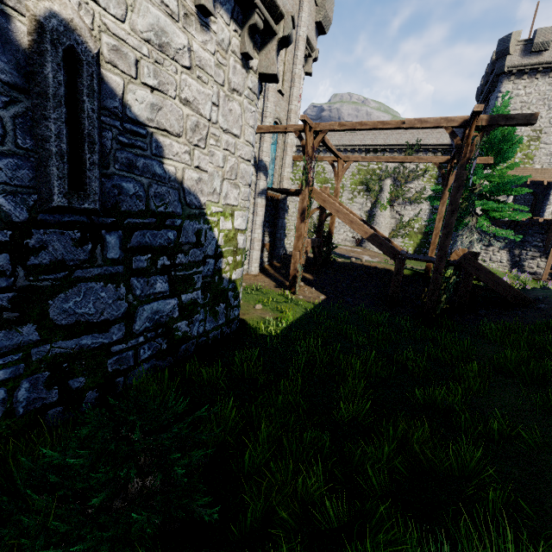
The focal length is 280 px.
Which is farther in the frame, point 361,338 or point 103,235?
point 361,338

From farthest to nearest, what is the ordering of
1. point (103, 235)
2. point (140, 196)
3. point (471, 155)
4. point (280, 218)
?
point (280, 218) > point (471, 155) > point (140, 196) > point (103, 235)

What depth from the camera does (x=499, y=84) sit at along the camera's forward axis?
28344mm

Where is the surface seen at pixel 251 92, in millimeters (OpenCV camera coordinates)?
(-632, -4716, 7102)

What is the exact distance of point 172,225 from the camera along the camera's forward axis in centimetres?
561

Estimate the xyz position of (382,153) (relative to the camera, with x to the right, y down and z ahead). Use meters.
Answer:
(14.06, -16.11, 36.44)

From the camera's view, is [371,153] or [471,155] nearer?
[471,155]

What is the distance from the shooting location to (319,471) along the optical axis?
4031 mm

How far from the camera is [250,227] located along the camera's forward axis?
15.9m

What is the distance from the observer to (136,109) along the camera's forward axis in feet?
14.8

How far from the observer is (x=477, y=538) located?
2881 millimetres

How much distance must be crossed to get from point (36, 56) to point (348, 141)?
39.9 m

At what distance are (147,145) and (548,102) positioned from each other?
39014 millimetres

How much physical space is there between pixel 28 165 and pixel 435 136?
1585 inches

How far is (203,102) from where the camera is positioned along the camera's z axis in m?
5.74

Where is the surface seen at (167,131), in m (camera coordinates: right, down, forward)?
(-2.00, -2.67, 5.10)

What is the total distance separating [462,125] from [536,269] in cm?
2749

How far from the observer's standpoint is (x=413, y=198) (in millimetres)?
35188

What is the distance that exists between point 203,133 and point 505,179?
60.7 feet

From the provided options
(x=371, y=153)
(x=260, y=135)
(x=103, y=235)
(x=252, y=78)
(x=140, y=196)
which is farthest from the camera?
(x=371, y=153)

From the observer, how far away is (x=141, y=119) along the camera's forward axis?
4594 millimetres

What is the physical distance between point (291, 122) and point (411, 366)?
15.5 metres

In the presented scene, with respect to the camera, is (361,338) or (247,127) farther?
(361,338)
